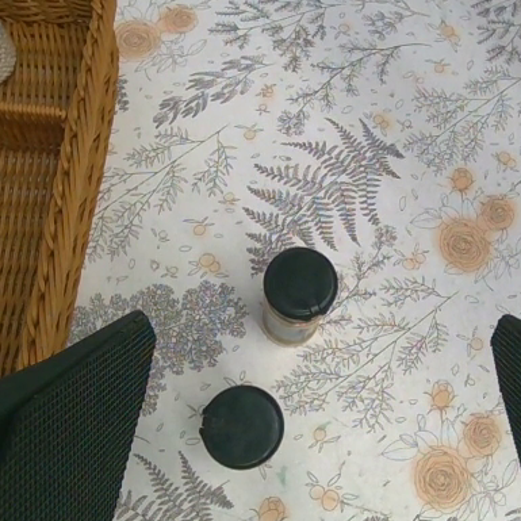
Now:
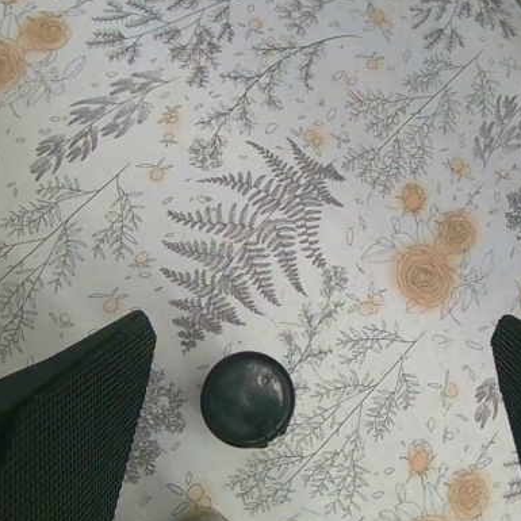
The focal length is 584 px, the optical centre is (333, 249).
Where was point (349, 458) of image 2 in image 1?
[379, 384]
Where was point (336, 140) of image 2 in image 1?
[400, 125]
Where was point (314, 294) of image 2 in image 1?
[366, 245]
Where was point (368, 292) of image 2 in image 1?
[413, 251]
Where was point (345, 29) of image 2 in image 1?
[419, 38]
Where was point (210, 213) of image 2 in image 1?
[288, 169]
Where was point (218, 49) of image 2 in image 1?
[311, 44]
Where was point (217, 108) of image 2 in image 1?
[304, 90]
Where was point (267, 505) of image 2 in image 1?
[304, 410]
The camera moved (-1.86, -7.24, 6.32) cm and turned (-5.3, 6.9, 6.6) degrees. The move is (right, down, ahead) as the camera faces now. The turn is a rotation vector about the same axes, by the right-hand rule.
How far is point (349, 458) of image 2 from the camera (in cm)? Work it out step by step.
In image 1: (379, 384)
Lens distortion: small
Corrected for the turn = (379, 384) rotated by (5.3, -6.9, -6.6) degrees = (320, 326)
Parallax in y = 326 − 458 = -132 px
Pixels from centre = 326 − 249 = 77 px
Depth = (focal length × move down − pixels from centre × move ahead) / parallax = (584 × (-7.24) − 77 × 6.32) / (-132) = (-4228.16 − 486.64) / (-132) = -4714.8 / (-132) = 35.7 cm
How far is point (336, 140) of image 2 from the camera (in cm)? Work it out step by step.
In image 1: (400, 125)
Lens distortion: small
Corrected for the turn = (400, 125) rotated by (5.3, -6.9, -6.6) degrees = (312, 65)
Parallax in y = 65 − 140 = -75 px
Pixels from centre = 65 − 249 = -184 px
Depth = (focal length × move down − pixels from centre × move ahead) / parallax = (584 × (-7.24) − (-184) × 6.32) / (-75) = (-4228.16 − (-1162.88)) / (-75) = -3065.28 / (-75) = 40.9 cm
